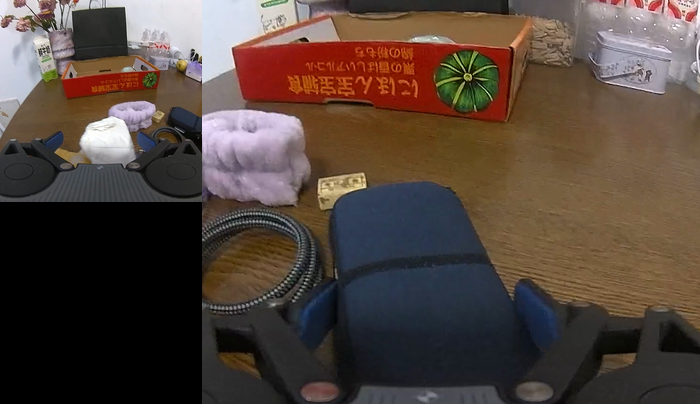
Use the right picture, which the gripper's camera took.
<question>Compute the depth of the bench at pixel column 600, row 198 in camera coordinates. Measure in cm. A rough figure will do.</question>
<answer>Estimated at 23 centimetres.</answer>
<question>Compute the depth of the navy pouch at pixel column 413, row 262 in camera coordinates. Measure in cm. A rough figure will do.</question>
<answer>Estimated at 13 centimetres.</answer>
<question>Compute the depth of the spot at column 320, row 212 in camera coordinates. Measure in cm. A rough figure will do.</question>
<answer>Estimated at 22 centimetres.</answer>
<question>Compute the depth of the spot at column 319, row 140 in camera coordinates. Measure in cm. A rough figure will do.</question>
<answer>Estimated at 30 centimetres.</answer>
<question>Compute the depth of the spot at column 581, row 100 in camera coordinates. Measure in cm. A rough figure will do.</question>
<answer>Estimated at 38 centimetres.</answer>
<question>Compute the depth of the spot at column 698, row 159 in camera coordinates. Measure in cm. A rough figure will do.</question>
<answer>Estimated at 29 centimetres.</answer>
